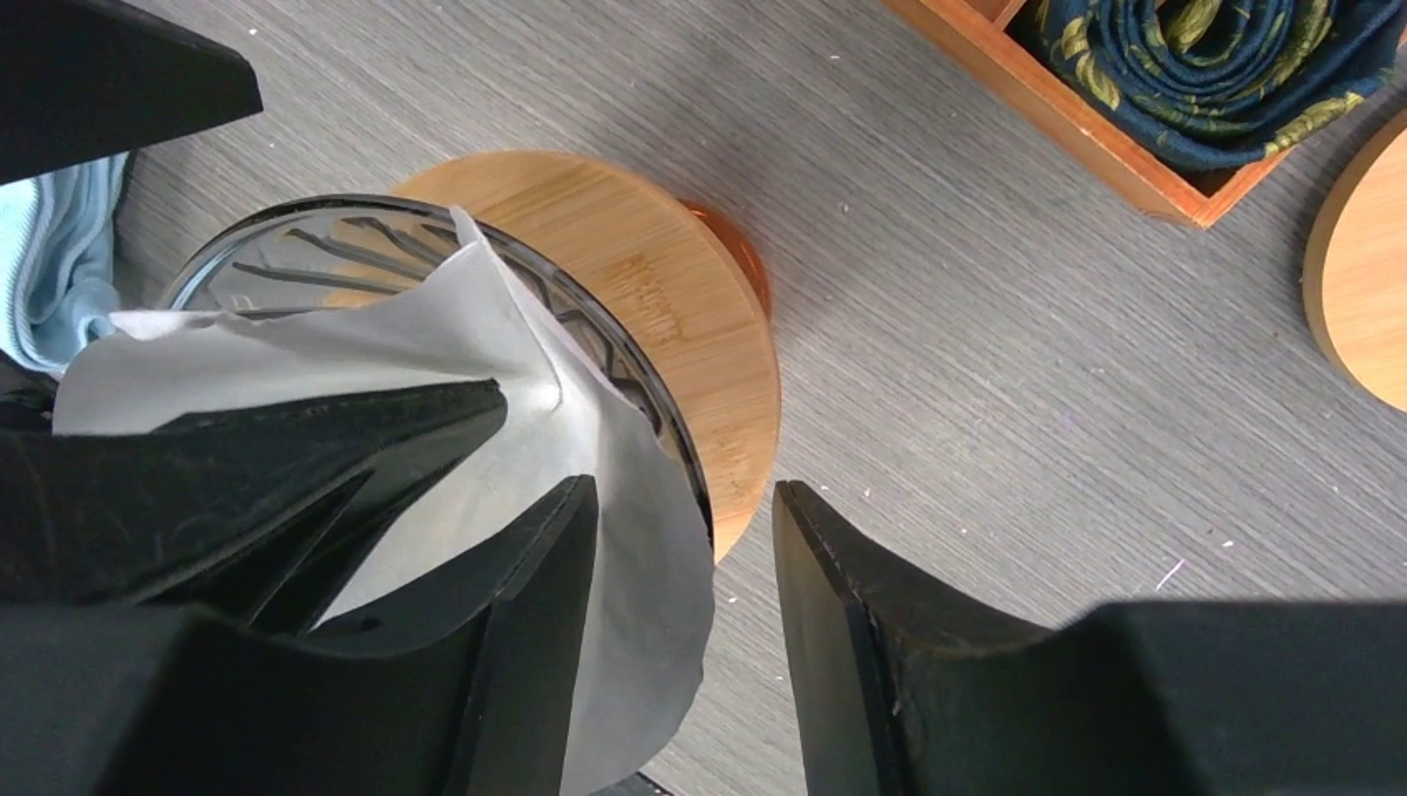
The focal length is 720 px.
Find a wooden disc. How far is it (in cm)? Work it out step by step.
Location: (569, 203)
Edges: (501, 153), (772, 458)
Size in pixels = √((772 - 501)² + (458 - 153)²) = 408 px
Actual size ≈ 9.1 cm
Distance = focal length · actual size / size in pixels = 720 · 9.1 / 408 = 16.1 cm
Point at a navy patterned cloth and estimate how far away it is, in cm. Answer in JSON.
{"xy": [1218, 78], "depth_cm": 20.8}
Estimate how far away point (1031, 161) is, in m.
0.26
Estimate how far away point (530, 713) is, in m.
0.09
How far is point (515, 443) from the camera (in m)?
0.14
